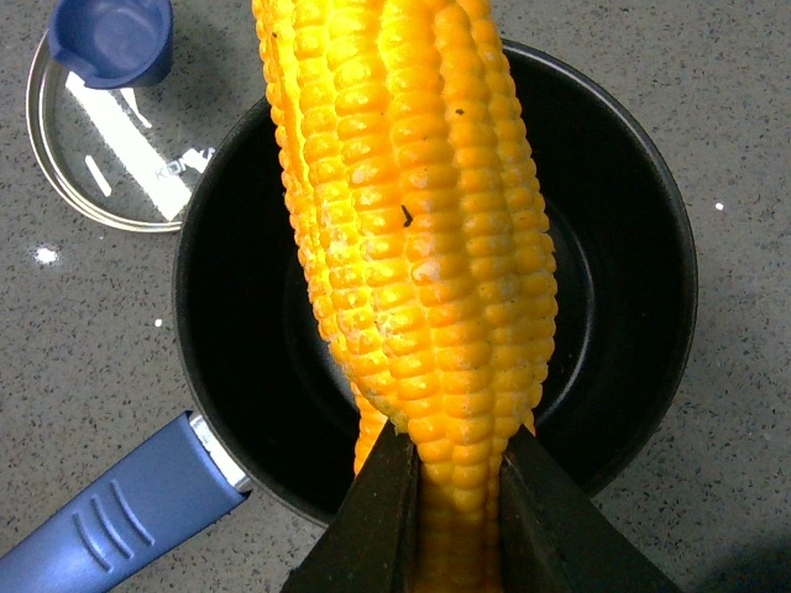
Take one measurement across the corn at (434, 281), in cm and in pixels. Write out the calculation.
Real span ≈ 4.4 cm
Endpoints: (314, 310), (551, 254)
Span in the image = √((551 - 314)² + (310 - 254)²) = 244 px
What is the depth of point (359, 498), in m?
0.07
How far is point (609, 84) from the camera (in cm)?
24.1
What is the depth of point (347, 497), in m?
0.07
